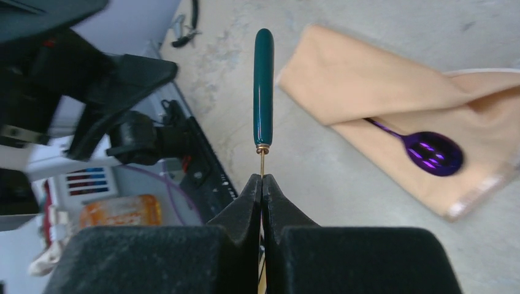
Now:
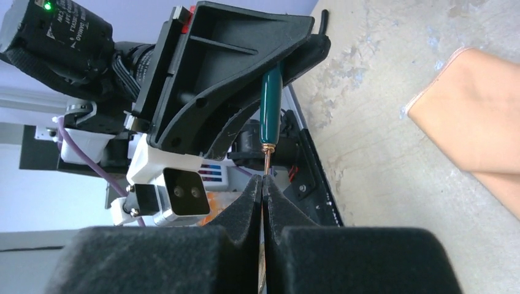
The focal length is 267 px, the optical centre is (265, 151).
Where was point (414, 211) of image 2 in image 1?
[295, 170]
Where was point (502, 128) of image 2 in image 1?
[343, 85]
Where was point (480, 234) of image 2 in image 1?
[343, 175]
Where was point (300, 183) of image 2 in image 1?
[195, 171]
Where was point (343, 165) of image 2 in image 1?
[232, 144]
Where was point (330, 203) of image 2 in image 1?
[226, 183]
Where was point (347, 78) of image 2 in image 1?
[224, 61]
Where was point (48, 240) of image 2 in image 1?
out of view
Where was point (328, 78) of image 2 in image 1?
[207, 63]
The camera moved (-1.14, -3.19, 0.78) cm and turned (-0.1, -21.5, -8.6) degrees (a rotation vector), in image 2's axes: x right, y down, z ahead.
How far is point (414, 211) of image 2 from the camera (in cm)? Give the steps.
In image 1: (295, 170)
Lens distortion: small
Corrected for the turn = (295, 170) rotated by (0.1, 21.5, 8.6) degrees = (402, 185)
Parallax in y = 185 - 211 = -26 px
Pixels from centre = 185 - 151 = 34 px
Depth = (focal length * move down - pixels from centre * move ahead) / parallax = (267 * (-3.19) - 34 * 0.78) / (-26) = (-851.73 - 26.52) / (-26) = -878.25 / (-26) = 33.8 cm
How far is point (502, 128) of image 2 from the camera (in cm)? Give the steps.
In image 1: (343, 85)
Lens distortion: small
Corrected for the turn = (343, 85) rotated by (0.1, 21.5, 8.6) degrees = (484, 94)
Parallax in y = 94 - 128 = -34 px
Pixels from centre = 94 - 151 = -57 px
Depth = (focal length * move down - pixels from centre * move ahead) / parallax = (267 * (-3.19) - (-57) * 0.78) / (-34) = (-851.73 - (-44.46)) / (-34) = -807.27 / (-34) = 23.7 cm
